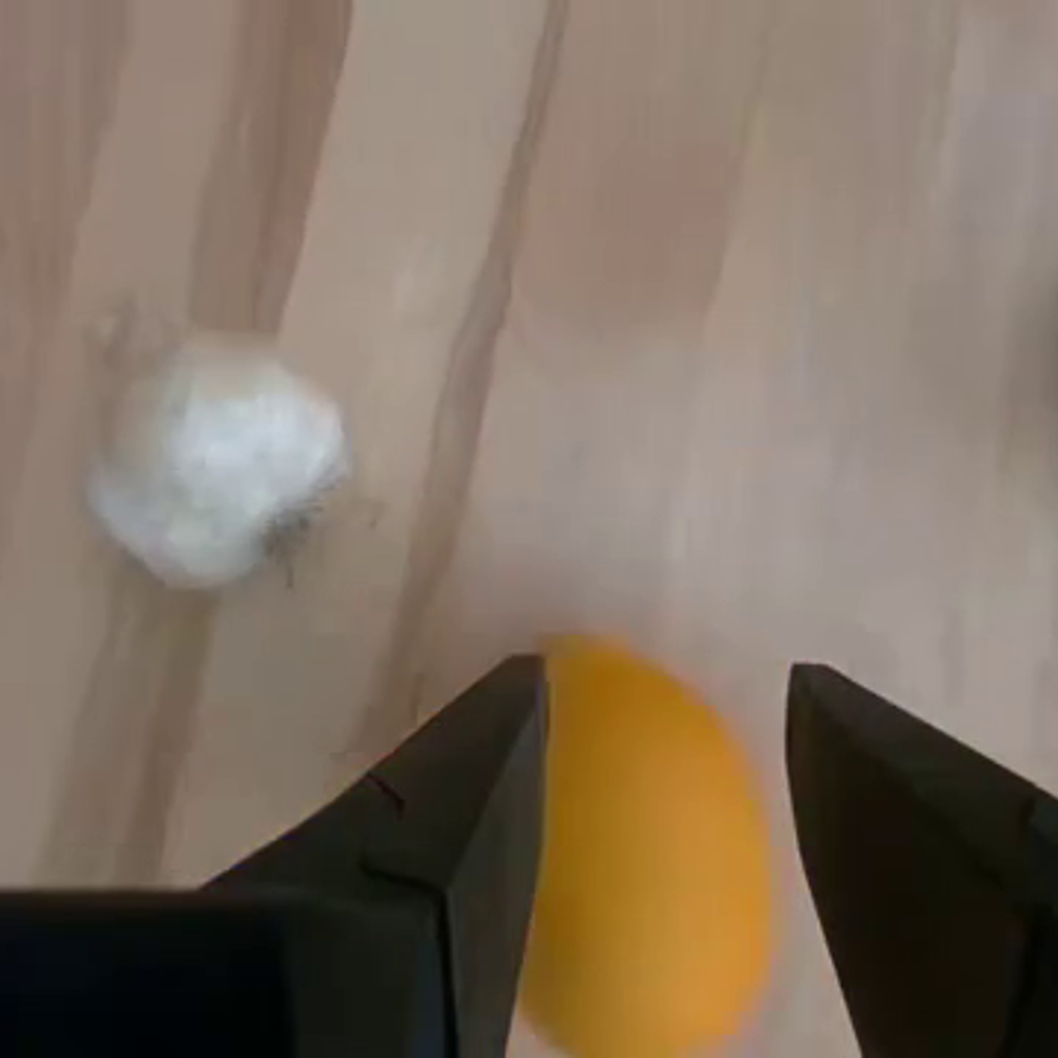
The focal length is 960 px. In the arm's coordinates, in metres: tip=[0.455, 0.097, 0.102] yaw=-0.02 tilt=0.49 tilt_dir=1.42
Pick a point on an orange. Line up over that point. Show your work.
Orange: at (642, 859)
Spot straight below the gripper: (626, 679)
Offset right in the picture ≈ 0.002 m
Offset up in the picture ≈ -0.029 m
Picture right, in the arm's axes = (cos(yaw), sin(yaw)) = (cos(-0.02), sin(-0.02)) = (1.000, -0.020)
Picture up, in the arm's axes = (-sin(yaw), cos(yaw)) = (0.020, 1.000)
Move = offset right × picture right + offset up × picture up = 0.002 × (1.000, -0.020) + (-0.029) × (0.020, 1.000) = (0.001, -0.029) m
Goal = tip + move = (0.455, 0.097) + (0.001, -0.029) = (0.456, 0.068) m
Distance to move = √(0.001² + (-0.029)²) = 0.029 m
Already lined up (within 0.02 m)? 0.029 ≥ 0.02, so no
